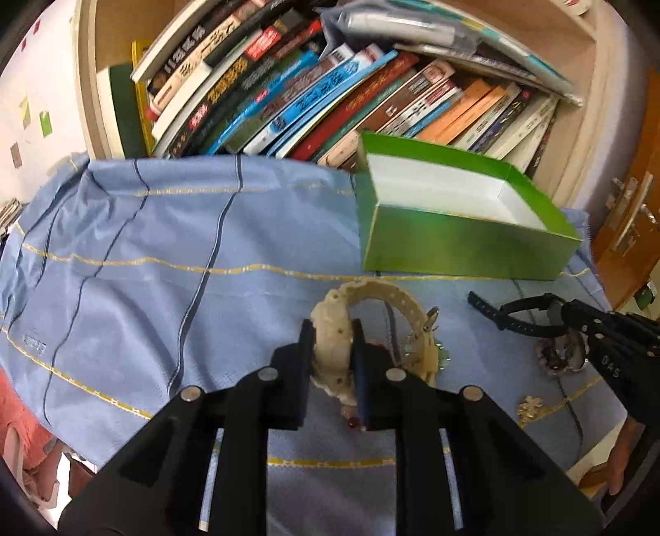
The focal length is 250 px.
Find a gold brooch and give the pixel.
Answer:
[533,407]

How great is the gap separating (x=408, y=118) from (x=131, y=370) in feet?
1.411

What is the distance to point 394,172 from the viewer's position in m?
0.365

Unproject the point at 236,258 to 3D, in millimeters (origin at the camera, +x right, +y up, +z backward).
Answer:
(-91, 3, -237)

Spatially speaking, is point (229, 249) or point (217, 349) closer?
point (217, 349)

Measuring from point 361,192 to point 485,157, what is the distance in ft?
0.791

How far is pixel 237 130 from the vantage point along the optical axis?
0.316 m

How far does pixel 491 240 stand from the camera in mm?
201

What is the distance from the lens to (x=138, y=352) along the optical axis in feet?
0.491

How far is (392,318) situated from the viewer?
0.200 m

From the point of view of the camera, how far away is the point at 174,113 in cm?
26.7

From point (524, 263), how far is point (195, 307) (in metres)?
0.332

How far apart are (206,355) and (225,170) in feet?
0.858

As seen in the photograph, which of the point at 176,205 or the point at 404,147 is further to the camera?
the point at 404,147

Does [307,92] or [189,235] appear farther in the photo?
[307,92]

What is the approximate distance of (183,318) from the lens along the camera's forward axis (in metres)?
0.181

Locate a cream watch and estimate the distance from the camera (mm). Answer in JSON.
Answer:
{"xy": [333, 351], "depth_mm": 96}

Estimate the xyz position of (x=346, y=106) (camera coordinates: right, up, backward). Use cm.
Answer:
(2.3, 21.5, -30.3)

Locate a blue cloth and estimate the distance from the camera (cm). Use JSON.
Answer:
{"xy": [165, 264], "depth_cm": 22.3}

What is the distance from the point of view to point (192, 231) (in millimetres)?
264
